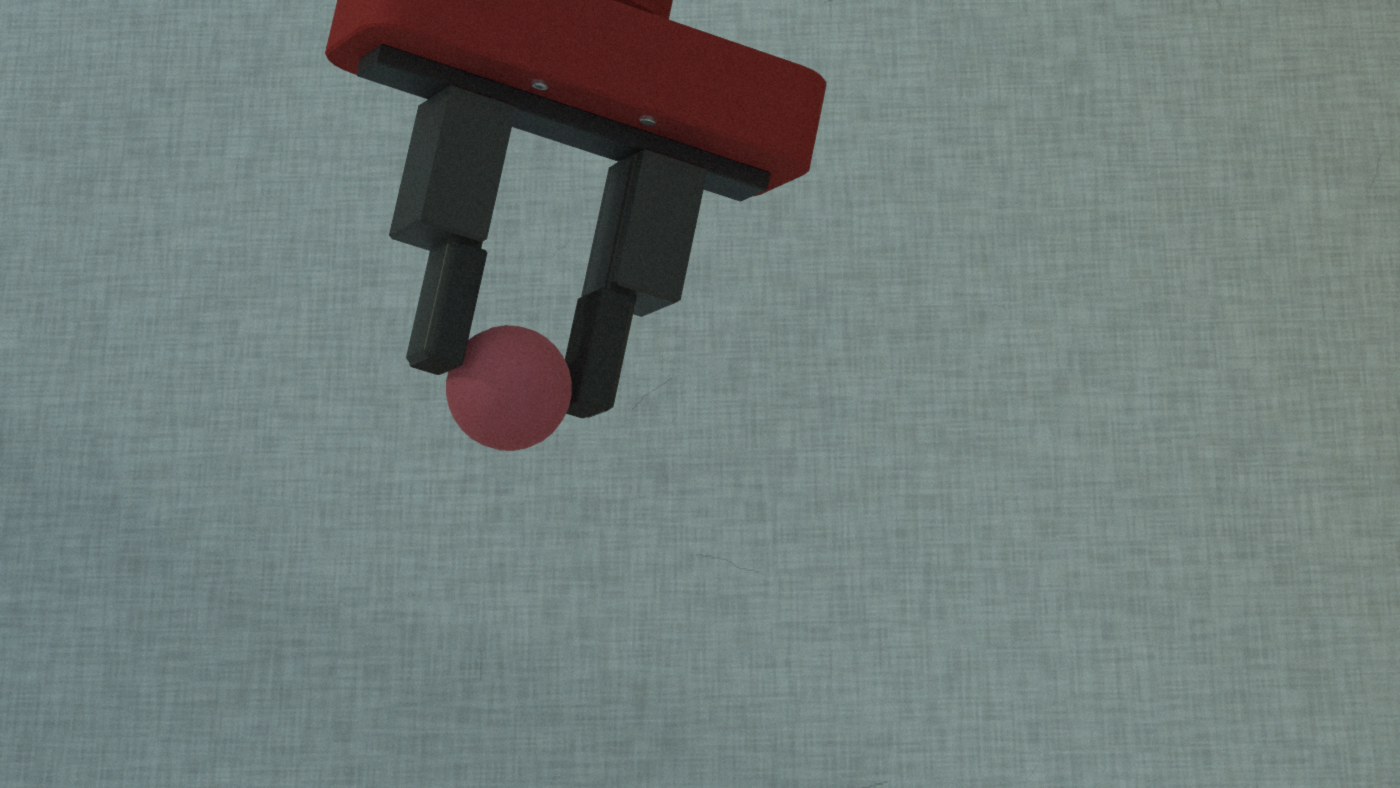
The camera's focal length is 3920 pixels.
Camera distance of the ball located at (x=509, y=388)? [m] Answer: About 1.10 metres
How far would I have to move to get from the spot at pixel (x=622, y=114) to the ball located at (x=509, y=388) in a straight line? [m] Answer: About 0.09 metres
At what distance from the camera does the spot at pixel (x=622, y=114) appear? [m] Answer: About 1.12 metres
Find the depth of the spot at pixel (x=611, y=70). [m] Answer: About 1.11 metres
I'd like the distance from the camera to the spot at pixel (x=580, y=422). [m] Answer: About 1.32 metres
